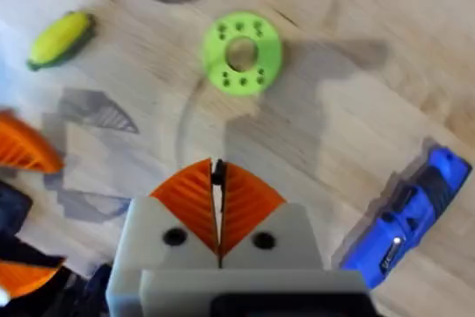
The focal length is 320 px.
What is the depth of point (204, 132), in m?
0.402
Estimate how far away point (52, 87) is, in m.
0.405
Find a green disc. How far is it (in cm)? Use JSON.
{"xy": [241, 26], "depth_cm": 35.1}
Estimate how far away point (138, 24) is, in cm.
37.4
